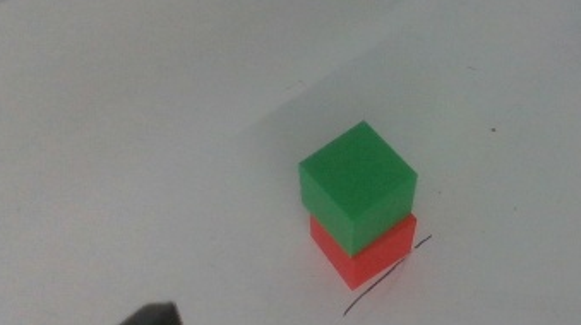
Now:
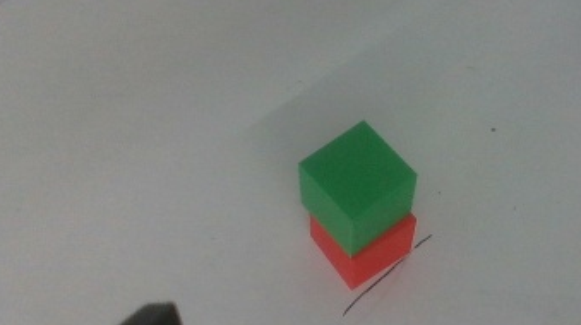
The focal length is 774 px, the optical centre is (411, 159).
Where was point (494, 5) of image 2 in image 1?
[494, 6]
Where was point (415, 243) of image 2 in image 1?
[416, 244]
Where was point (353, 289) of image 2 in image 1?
[354, 290]
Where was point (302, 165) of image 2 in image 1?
[302, 165]
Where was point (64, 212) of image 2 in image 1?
[64, 213]
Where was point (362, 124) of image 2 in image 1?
[362, 124]
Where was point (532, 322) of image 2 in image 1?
[532, 322]
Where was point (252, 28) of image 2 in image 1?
[252, 28]
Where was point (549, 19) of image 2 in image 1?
[549, 20]
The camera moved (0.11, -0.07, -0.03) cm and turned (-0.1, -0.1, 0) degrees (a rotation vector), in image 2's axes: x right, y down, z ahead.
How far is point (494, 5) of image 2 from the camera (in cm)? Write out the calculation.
Same point in image 1: (494, 6)
Lens distortion: small
Without the rotation = (494, 6) rotated by (0.1, 0.1, 0) degrees = (495, 5)
Disparity in x = 495 - 494 = 1 px, too small to triangulate
Estimated depth ≈ 66.2 cm
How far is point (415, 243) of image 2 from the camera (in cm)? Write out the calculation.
Same point in image 1: (416, 244)
Lens distortion: small
Without the rotation = (416, 244) rotated by (0.1, 0.1, 0) degrees = (417, 243)
Disparity in x = 417 - 415 = 2 px, too small to triangulate
Estimated depth ≈ 53.9 cm
